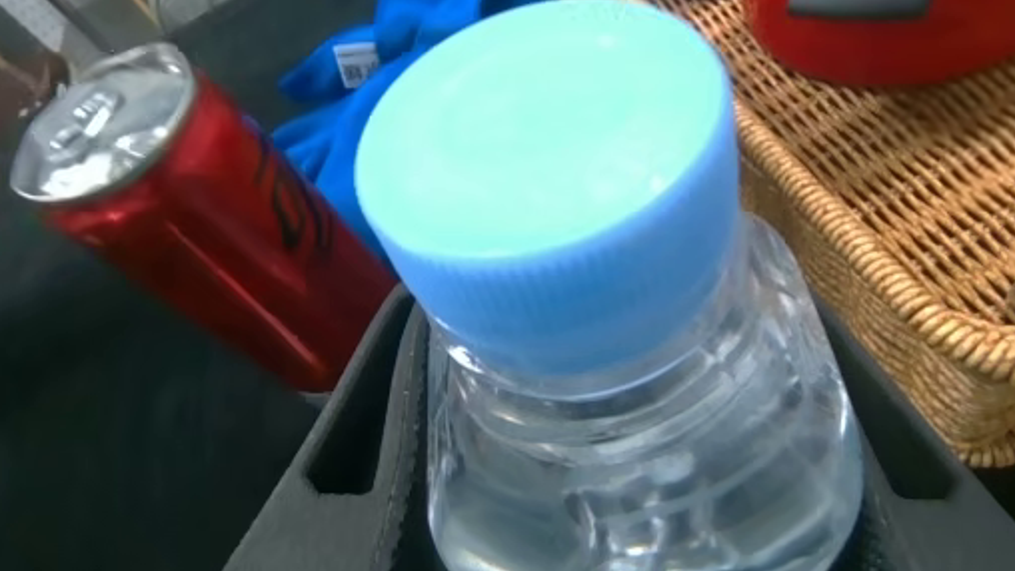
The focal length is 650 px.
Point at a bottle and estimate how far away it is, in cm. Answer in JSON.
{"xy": [648, 466], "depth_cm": 8.2}
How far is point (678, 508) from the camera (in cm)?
8.3
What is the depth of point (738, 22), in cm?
31.4
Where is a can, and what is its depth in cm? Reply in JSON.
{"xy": [150, 168], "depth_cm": 14.8}
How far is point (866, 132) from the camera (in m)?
0.256
